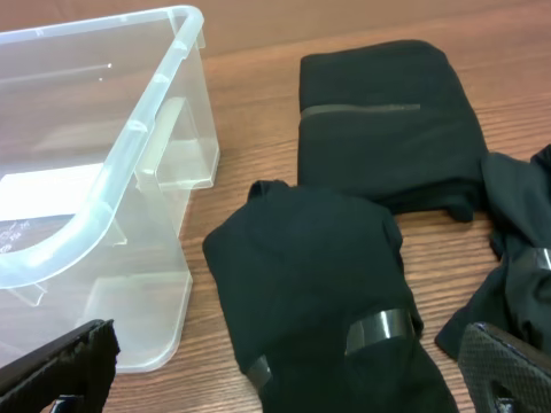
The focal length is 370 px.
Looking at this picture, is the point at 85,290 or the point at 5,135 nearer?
the point at 85,290

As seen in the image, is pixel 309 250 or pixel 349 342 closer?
pixel 349 342

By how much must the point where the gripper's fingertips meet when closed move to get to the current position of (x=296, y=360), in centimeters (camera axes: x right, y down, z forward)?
(0.8, 4.5, 9.7)

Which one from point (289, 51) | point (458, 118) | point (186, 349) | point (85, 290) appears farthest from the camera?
point (289, 51)

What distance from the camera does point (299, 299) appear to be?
204 millimetres

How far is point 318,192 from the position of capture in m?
0.25

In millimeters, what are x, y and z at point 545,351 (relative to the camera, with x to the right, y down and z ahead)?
(139, 75, 185)

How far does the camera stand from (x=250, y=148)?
1.283 feet

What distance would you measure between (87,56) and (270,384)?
33.1 cm

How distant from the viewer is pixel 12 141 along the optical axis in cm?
41.1

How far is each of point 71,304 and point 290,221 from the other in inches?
5.00

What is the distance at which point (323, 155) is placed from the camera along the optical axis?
0.29 meters

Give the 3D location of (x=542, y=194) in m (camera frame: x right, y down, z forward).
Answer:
(0.179, -0.008, 0.242)

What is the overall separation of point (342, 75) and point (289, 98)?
90 mm

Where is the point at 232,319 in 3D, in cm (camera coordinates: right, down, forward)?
(-2.5, 6.7, 22.2)

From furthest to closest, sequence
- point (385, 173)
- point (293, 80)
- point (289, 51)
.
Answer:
point (289, 51)
point (293, 80)
point (385, 173)

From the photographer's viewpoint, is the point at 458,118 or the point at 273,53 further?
the point at 273,53

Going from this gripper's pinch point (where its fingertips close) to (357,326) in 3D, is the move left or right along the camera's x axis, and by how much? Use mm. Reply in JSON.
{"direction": "right", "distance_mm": 38}

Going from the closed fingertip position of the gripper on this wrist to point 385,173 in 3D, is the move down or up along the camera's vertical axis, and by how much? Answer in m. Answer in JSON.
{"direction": "up", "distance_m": 0.059}

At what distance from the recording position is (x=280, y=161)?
1.205 feet

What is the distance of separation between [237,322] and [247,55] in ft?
1.49

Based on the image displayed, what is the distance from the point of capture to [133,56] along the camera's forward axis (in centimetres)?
35.1

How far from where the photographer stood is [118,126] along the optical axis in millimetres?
397

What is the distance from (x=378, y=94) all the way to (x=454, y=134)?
89 millimetres

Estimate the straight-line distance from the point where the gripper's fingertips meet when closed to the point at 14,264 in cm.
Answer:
11.1

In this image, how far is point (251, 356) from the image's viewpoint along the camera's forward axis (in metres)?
0.20

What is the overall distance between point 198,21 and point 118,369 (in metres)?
0.27
